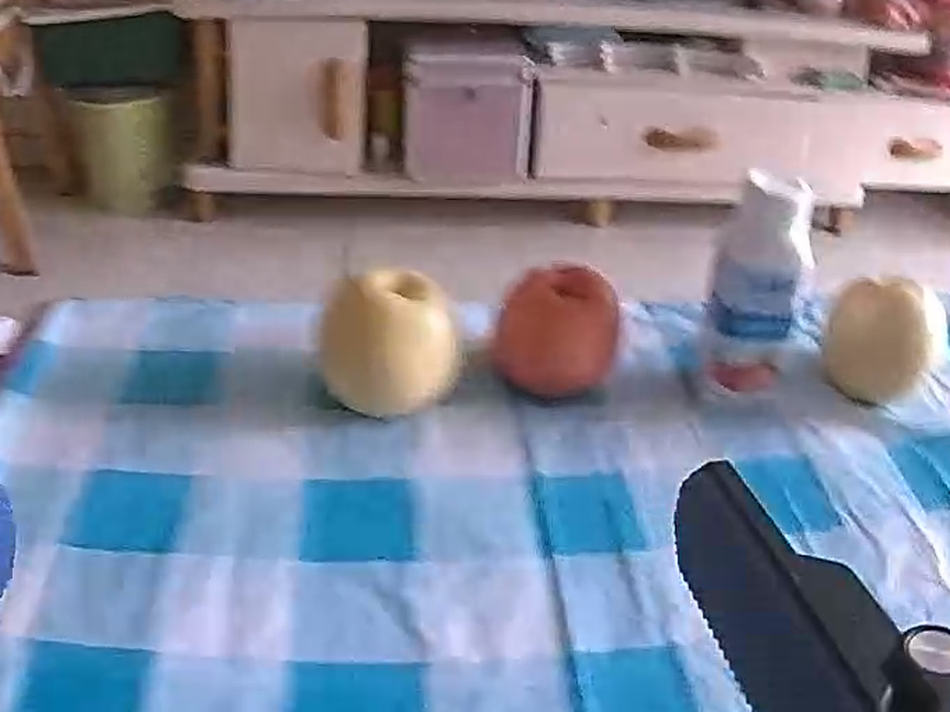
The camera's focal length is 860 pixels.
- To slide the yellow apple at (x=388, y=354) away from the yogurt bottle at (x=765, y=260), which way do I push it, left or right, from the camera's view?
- Left
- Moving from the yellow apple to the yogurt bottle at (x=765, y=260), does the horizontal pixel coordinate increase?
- Yes
